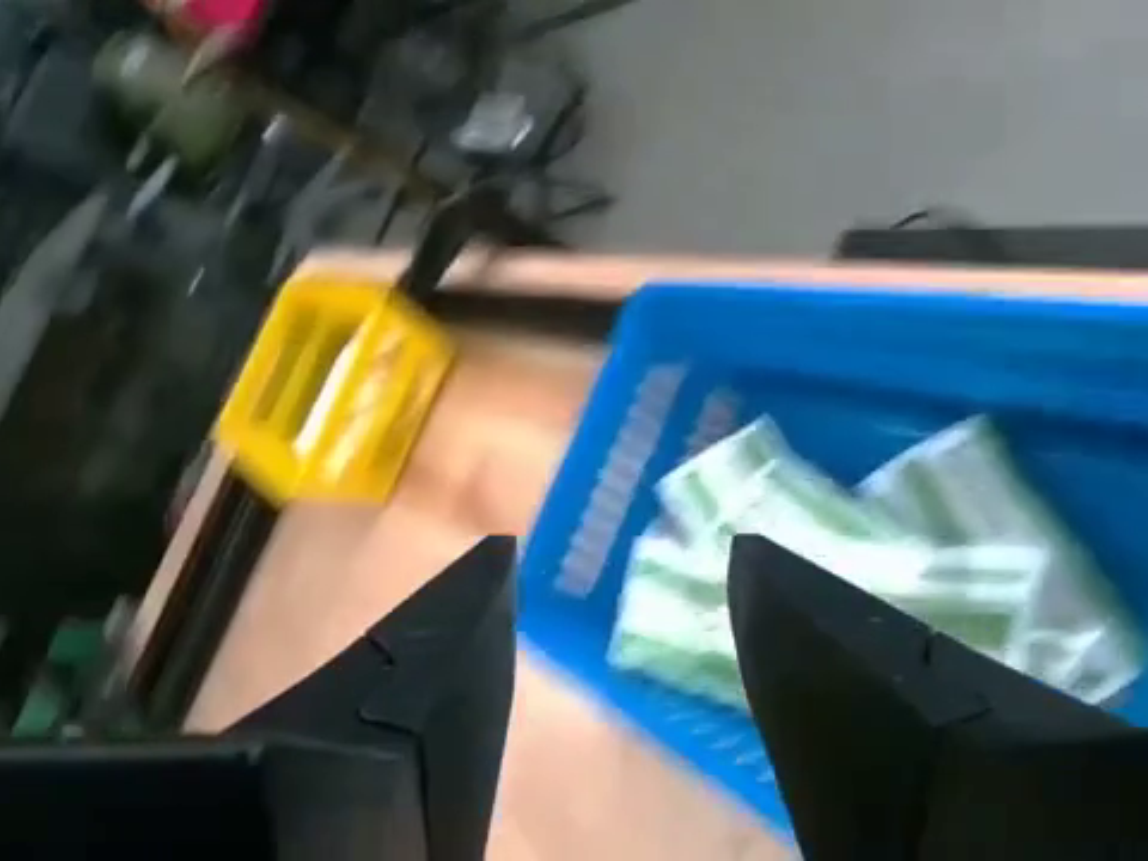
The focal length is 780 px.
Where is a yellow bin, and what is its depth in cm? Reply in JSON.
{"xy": [357, 398], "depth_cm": 38.3}
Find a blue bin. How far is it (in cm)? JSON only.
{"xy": [1132, 395], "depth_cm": 15.4}
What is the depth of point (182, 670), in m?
0.50
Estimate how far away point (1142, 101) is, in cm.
107.1
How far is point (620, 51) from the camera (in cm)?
212.4
